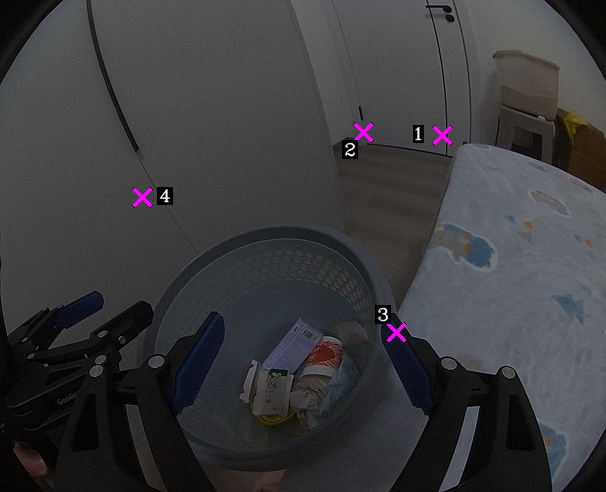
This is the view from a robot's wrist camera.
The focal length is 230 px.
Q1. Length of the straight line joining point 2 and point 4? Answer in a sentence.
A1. Point 2 and point 4 are 1586 millimeters apart.

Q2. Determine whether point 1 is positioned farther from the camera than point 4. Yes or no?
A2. yes

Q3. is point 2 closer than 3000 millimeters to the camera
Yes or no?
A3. yes

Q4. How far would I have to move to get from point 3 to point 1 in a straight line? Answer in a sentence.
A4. The vector from point 3 to point 1 has a length of 1534 millimeters.

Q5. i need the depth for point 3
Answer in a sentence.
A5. In camera coordinates, point 3 has a depth of 93 millimeters.

